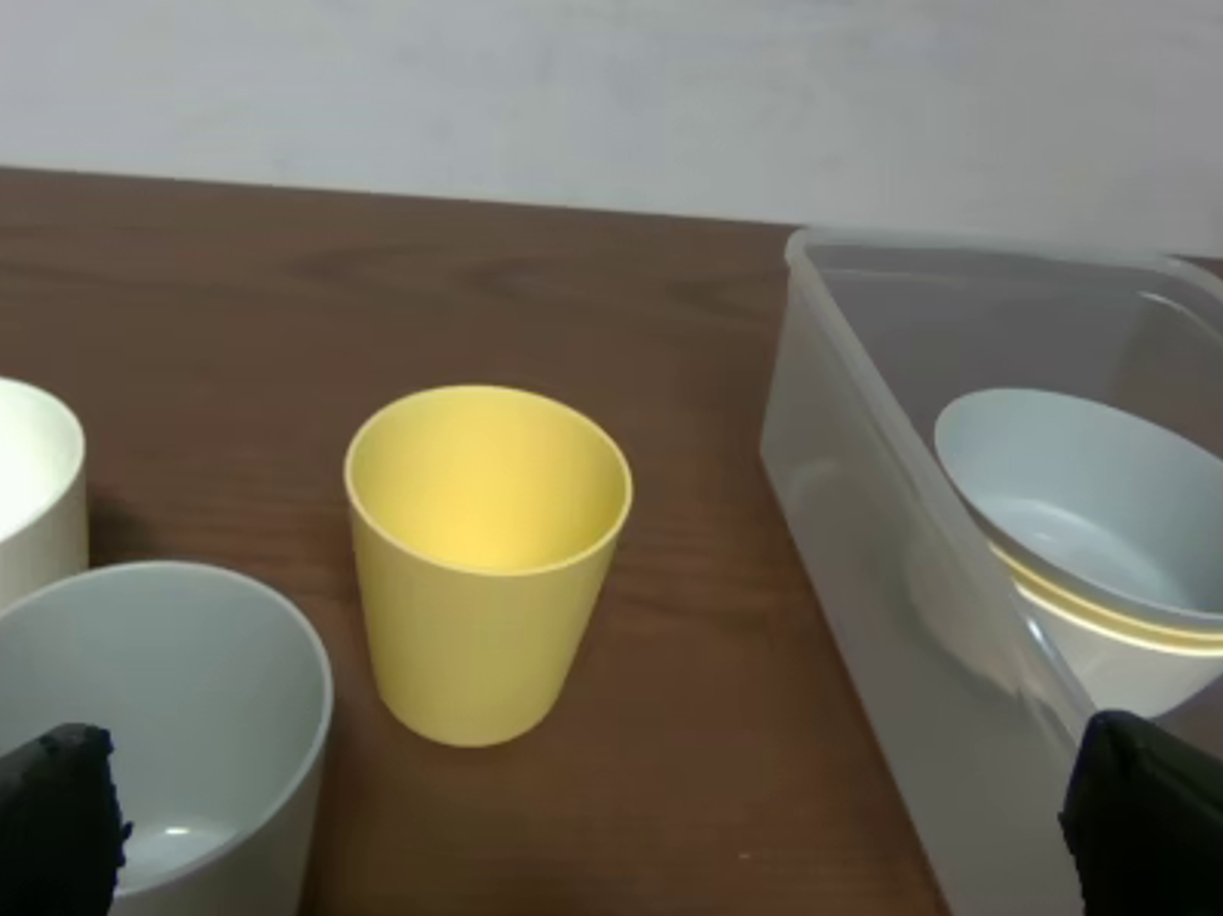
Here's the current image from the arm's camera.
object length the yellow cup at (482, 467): 10.3 cm
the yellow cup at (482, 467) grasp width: 6.3 cm
